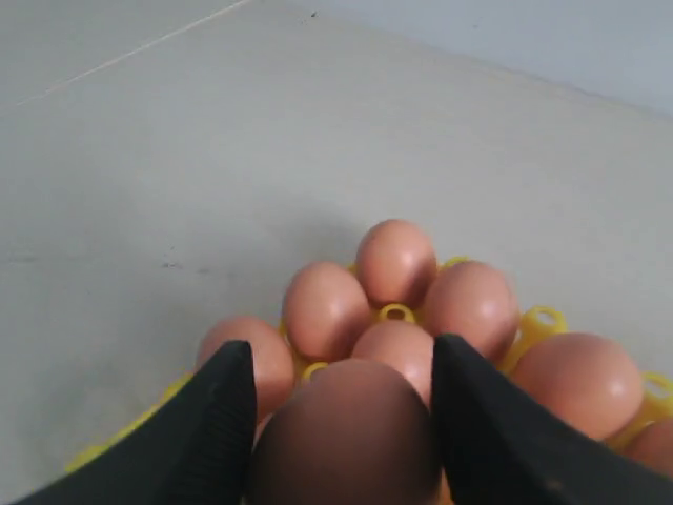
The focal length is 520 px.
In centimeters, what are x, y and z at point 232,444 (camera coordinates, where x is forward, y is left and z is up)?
(9.6, 1.9, -3.9)

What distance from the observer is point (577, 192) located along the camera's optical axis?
0.360 metres

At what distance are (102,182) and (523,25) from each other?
15.26 inches

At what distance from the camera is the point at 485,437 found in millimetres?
77

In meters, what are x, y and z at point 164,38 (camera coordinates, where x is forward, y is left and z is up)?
(0.658, 0.214, 0.244)

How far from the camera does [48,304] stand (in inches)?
13.92

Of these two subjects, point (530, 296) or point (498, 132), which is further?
point (498, 132)

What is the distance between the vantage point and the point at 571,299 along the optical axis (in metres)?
0.298

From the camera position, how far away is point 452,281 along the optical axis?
22.8 centimetres

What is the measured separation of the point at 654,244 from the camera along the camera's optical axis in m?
0.318

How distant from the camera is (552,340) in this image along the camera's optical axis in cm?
20.5

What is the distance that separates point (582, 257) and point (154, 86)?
1.508ft

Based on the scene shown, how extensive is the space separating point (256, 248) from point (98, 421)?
5.55 inches

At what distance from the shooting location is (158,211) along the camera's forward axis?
0.409 meters

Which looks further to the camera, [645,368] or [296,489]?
[645,368]

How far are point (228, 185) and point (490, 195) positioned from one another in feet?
0.668

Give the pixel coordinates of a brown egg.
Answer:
(342,436)

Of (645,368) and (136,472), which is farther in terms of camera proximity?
(645,368)
